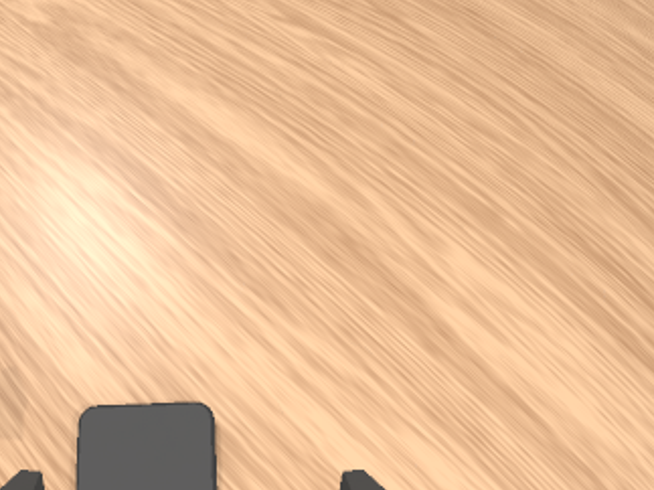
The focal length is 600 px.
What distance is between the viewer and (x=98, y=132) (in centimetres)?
39.8

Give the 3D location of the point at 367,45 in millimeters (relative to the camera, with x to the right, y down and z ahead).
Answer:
(37, -161, 469)

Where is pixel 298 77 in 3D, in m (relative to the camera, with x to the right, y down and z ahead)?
(-0.018, -0.126, 0.441)

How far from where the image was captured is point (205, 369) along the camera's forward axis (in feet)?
1.029

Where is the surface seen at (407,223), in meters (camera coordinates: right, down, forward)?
(0.051, -0.014, 0.377)

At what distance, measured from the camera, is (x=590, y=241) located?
38.6 centimetres

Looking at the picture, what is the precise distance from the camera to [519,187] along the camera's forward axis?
15.89 inches

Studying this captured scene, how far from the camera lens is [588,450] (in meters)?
0.309

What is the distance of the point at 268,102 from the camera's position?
424mm

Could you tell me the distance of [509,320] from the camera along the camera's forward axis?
1.141 ft

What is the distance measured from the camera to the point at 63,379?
0.987 ft

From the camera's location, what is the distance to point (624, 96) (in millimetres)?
475
